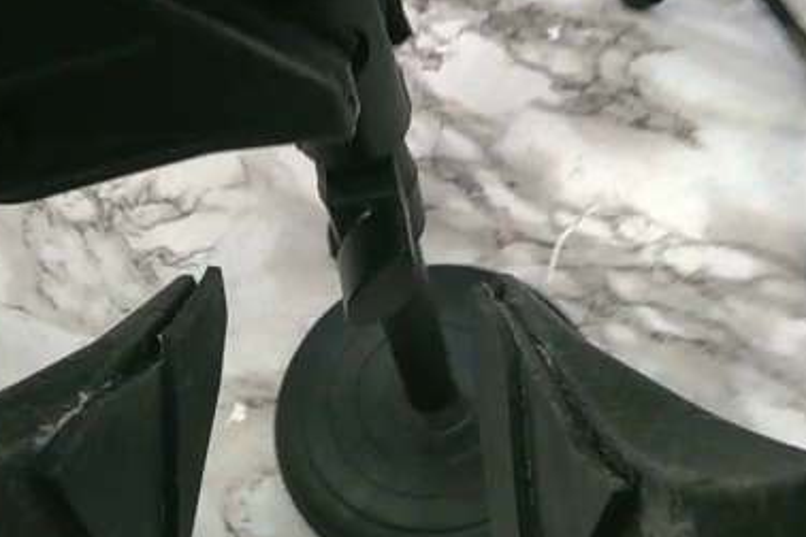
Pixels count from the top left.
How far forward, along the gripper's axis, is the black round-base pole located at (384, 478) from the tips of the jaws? 0.021 m
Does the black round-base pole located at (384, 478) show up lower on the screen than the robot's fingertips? Yes
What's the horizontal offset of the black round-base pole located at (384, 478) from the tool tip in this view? Right 0.006 m
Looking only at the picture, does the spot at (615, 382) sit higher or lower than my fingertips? Lower
